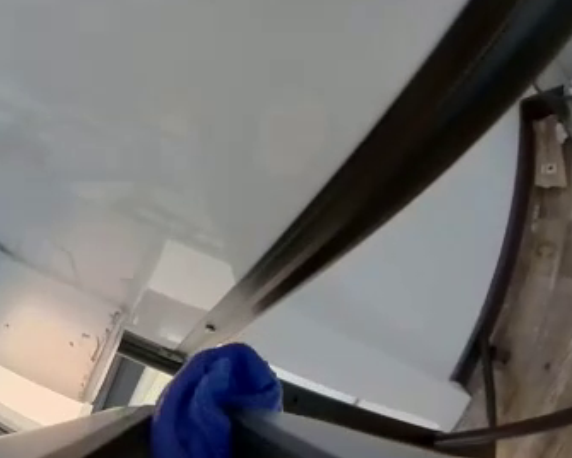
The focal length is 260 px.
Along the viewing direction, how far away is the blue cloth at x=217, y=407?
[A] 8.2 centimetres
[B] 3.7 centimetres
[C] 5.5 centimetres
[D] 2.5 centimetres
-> A
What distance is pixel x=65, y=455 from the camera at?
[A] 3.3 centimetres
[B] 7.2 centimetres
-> A
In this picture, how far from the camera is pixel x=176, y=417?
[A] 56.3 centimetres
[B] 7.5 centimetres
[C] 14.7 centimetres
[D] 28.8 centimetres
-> B
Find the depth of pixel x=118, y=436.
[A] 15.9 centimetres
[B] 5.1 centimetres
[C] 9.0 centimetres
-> B
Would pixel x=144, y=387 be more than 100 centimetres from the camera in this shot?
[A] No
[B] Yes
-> A
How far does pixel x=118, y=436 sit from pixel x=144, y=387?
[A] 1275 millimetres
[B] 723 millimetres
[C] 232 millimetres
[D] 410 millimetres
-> B
